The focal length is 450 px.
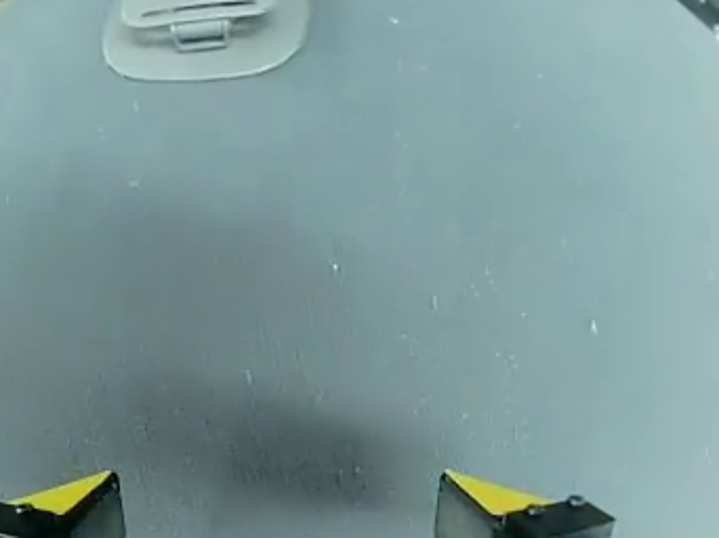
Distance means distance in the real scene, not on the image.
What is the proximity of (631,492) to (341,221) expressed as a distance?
15.9cm

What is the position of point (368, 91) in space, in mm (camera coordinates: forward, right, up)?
(158, 6, 67)

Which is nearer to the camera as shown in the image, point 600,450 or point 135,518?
point 135,518

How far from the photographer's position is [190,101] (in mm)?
143

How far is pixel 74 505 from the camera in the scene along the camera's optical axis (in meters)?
0.07

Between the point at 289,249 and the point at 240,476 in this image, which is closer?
the point at 240,476

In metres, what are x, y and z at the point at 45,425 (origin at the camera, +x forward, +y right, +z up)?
(0.106, -0.097, -0.047)

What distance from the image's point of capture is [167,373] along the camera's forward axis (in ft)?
0.39

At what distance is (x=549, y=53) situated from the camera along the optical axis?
0.19 metres

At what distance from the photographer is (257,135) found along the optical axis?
14.4 cm

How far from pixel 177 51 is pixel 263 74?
0.121ft

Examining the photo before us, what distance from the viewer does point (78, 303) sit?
0.12 metres

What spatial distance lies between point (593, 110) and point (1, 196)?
0.26m

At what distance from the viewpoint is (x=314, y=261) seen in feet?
0.45

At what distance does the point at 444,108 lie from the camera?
0.534 feet

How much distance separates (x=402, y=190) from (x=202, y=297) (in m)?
0.07

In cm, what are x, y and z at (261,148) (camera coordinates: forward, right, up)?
(14.3, -3.2, 4.1)

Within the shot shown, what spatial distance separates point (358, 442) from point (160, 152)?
115 mm

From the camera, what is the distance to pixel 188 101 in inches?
5.63

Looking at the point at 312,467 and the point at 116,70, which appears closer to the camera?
the point at 312,467

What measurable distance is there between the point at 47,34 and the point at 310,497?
217 millimetres
